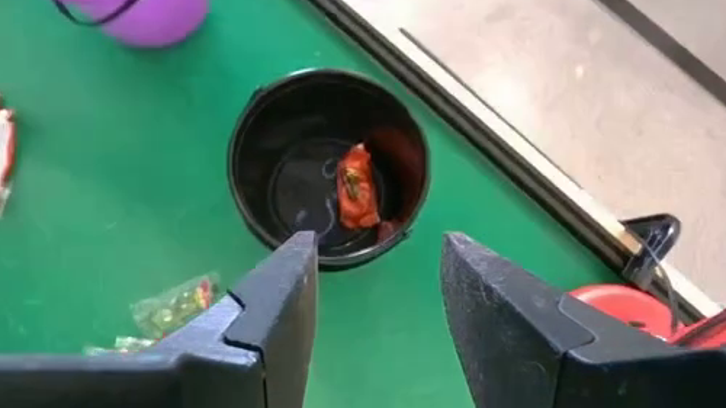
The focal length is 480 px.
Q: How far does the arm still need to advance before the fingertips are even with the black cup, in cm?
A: approximately 30.8 centimeters
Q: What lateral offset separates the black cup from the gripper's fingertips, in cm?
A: left by 3.1 centimeters
